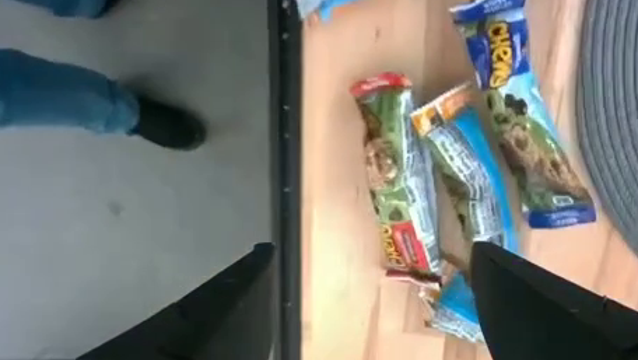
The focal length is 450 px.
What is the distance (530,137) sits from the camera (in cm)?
24.0

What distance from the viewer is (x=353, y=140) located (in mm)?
274

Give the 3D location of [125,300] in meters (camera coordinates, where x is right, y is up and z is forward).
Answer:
(-0.489, -0.305, 1.170)

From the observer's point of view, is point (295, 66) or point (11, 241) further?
point (11, 241)

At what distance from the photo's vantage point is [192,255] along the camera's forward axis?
3.634ft

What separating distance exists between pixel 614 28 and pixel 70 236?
4.006 ft

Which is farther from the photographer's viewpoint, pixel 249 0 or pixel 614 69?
pixel 249 0

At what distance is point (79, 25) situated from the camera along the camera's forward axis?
105.4cm

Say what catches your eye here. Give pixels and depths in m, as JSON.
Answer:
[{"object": "granola bars", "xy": [456, 180], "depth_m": 0.255}]

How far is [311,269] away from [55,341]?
4.025ft

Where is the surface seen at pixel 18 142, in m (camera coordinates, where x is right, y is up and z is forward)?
(-0.715, 0.090, 1.118)

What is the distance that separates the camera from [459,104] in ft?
0.827

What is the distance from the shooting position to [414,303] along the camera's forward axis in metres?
0.293

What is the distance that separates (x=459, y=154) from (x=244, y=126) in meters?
0.818

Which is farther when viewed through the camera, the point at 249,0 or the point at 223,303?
the point at 249,0

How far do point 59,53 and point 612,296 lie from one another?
117.8cm

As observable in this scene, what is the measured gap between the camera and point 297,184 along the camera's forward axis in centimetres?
28.8

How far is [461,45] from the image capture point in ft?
0.817
